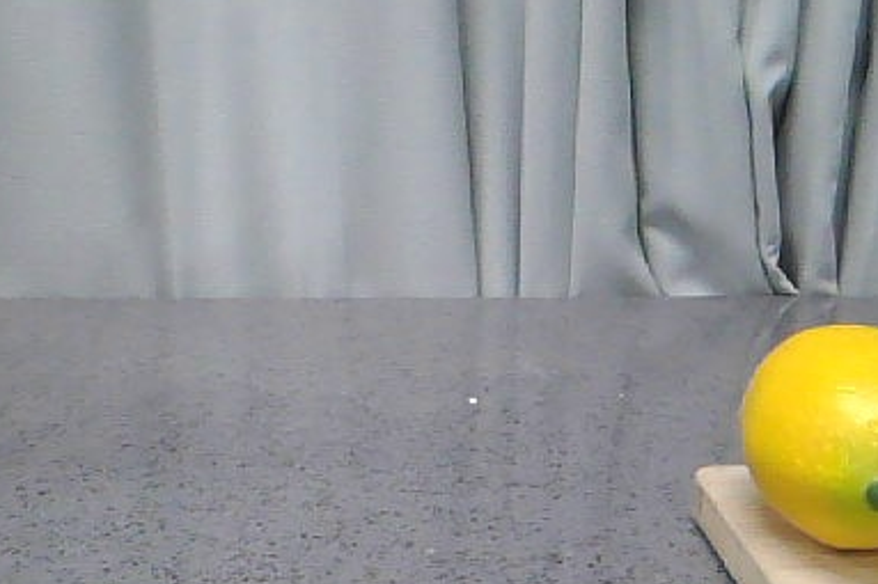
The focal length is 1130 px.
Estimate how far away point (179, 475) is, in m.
0.444
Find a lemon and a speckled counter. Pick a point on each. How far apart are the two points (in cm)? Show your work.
Lemon: pixel (863, 436), depth ~ 30.7 cm
Speckled counter: pixel (179, 543), depth ~ 38.5 cm
Gap in the image plane ~ 20.8 cm
Depth gap = 38.5 - 30.7 = 7.8 cm
Total distance = sqrt(gap in the image plane**2 + depth gap**2) = sqrt(20.8**2 + 7.8**2) = 22.2 cm
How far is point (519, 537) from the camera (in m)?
0.393
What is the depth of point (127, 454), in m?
0.464
